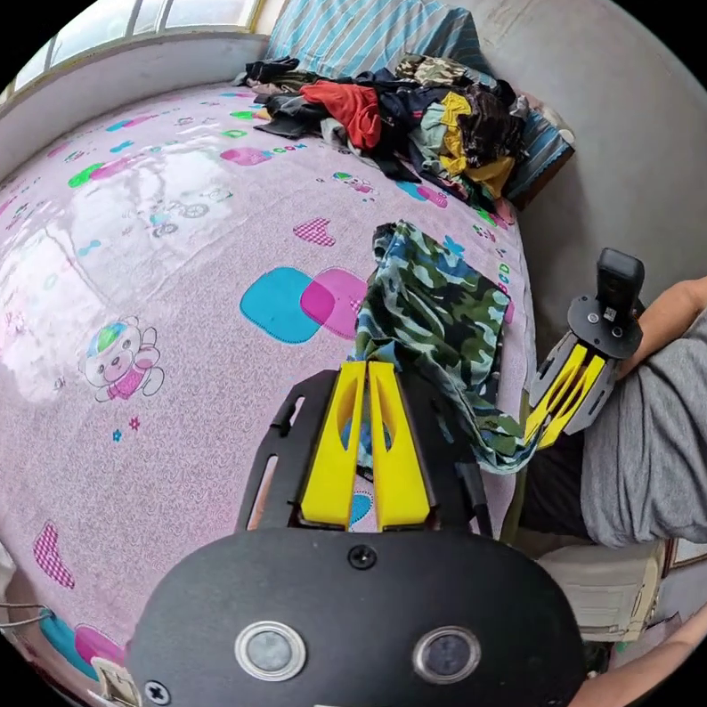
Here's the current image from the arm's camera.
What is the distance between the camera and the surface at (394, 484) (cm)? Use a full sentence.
The surface at (394, 484) appears at a camera distance of 7 cm.
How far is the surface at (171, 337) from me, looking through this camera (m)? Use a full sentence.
The camera sees the surface at (171, 337) at a depth of 0.31 m.
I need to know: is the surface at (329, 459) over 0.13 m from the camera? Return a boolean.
False
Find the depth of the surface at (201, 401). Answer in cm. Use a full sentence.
The surface at (201, 401) lies at roughly 29 cm from the camera.
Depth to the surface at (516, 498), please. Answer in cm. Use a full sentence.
Seen from the camera, the surface at (516, 498) lies at a depth of 37 cm.
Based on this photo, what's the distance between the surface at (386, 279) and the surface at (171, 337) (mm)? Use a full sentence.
The 3D distance between the surface at (386, 279) and the surface at (171, 337) comes to 350 mm.
